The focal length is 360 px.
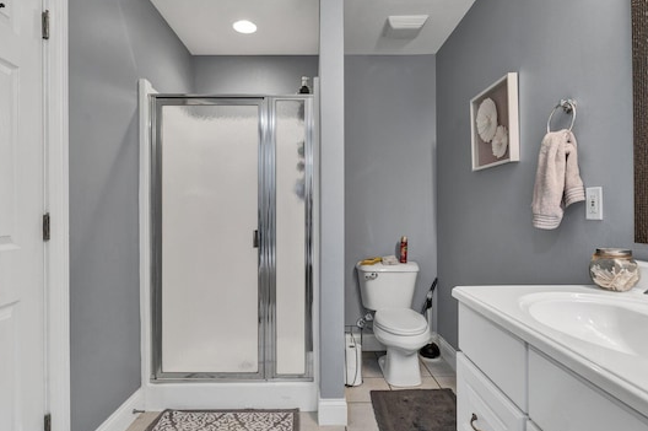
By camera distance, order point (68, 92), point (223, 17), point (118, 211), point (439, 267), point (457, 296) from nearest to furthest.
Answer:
point (457, 296) → point (68, 92) → point (118, 211) → point (223, 17) → point (439, 267)

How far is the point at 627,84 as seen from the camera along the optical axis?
1193 mm

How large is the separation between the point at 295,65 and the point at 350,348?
2.28m

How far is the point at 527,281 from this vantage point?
5.82ft

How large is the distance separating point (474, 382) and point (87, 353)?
1590 mm

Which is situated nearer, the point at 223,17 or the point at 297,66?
the point at 223,17

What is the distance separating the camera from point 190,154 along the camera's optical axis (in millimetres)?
2130

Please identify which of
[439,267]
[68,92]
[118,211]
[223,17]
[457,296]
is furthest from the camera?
[439,267]

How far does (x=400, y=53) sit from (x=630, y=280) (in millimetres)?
2451

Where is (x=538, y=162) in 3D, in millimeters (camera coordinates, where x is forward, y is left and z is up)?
(1560, -907, 225)

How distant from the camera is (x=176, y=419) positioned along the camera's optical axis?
199 centimetres

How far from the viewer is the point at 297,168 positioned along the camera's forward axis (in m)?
2.15

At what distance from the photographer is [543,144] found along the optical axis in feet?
4.77

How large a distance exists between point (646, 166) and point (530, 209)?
2.09ft

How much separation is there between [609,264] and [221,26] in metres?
2.60

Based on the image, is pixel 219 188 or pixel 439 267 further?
pixel 439 267

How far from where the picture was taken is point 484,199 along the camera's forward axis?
2.23 metres

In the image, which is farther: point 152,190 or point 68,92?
point 152,190

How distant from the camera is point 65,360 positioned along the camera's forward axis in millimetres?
1441

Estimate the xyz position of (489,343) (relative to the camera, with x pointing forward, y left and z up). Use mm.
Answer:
(940, -419, -325)

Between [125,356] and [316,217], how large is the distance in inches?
50.0

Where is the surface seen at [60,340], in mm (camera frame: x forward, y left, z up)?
(1421, 1046, -496)

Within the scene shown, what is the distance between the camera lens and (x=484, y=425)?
0.96 meters
